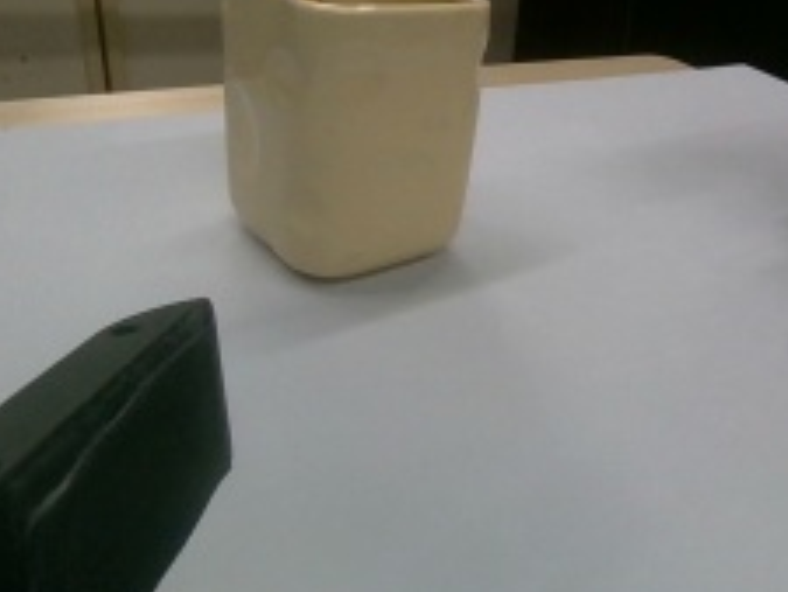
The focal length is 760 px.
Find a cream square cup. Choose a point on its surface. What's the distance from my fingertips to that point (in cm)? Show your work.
Where the fingertips would meet: at (570, 326), depth ≈ 11.4 cm
Cream square cup: at (351, 68), depth ≈ 25.7 cm
Forward = object depth - fingertip depth = 25.7 - 11.4 = 14.3 cm
Right of the fingertips ≈ -6.2 cm
Down from the fingertips ≈ -7.8 cm
Total distance = sqrt(forward^2 + right^2 + down^2) = sqrt(14.3^2 + (-6.2)^2 + (-7.8)^2) = 17.4 cm
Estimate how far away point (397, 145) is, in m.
0.285
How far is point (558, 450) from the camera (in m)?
0.246
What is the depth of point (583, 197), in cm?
41.3
